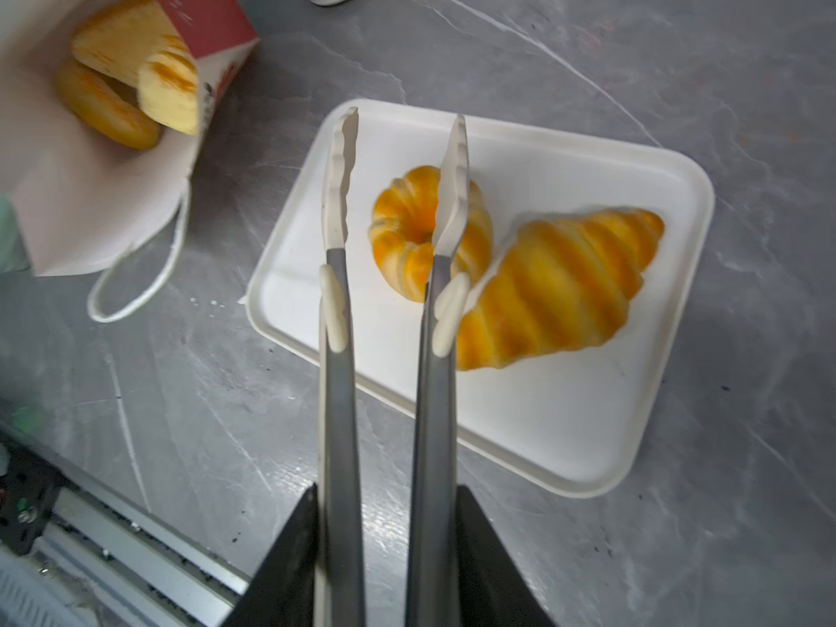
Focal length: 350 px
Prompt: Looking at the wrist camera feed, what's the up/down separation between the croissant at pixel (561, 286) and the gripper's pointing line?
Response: up 5 millimeters

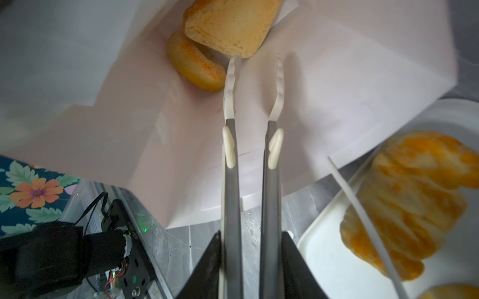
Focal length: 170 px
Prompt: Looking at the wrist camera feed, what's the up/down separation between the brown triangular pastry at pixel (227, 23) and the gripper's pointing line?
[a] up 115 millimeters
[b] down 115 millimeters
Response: a

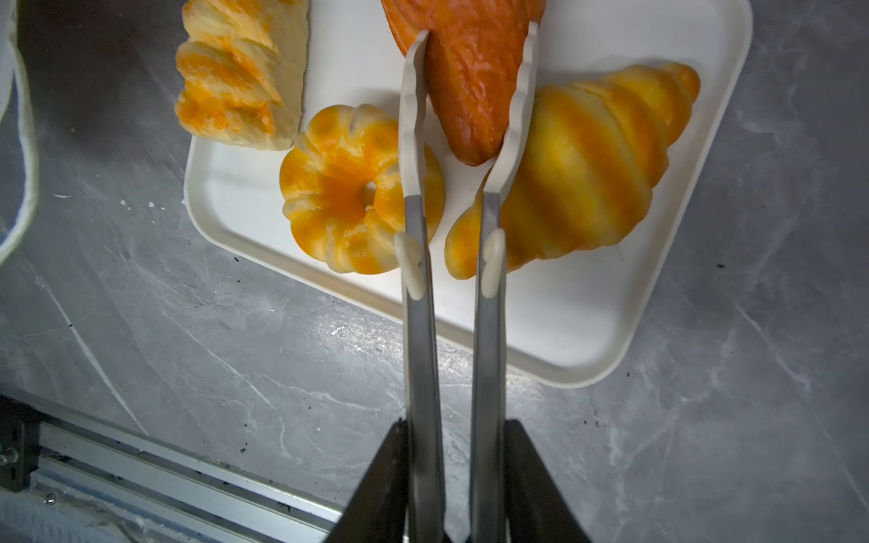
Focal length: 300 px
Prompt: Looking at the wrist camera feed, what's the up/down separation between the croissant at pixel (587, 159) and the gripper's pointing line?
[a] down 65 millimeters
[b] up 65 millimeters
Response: b

